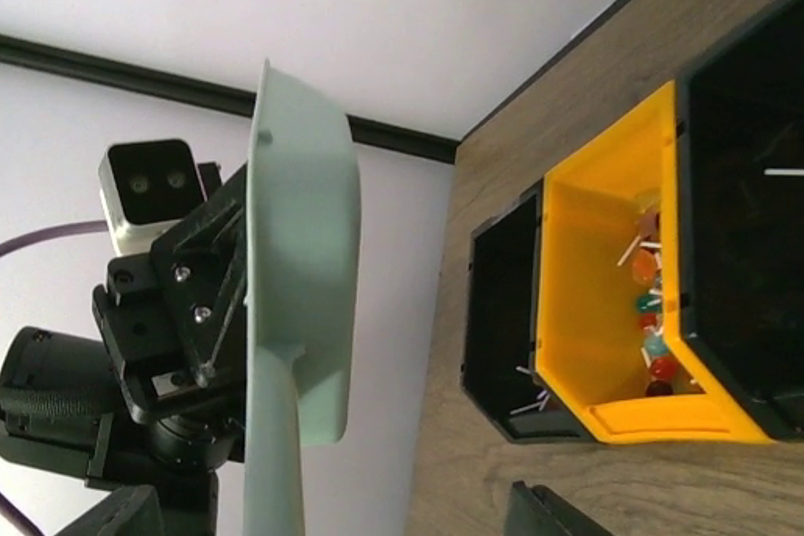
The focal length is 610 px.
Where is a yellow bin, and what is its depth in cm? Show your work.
Position in the image: (586, 359)
Edge pixels: (583, 146), (662, 440)
Apparent size = √((662 − 583)² + (440 − 146)²) = 304 px
Real size ≈ 18.2 cm
Depth = focal length × real size / apparent size = 610 × 18.2 / 304 = 36.5 cm
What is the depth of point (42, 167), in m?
0.810
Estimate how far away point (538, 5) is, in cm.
57.7
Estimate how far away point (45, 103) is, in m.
0.820
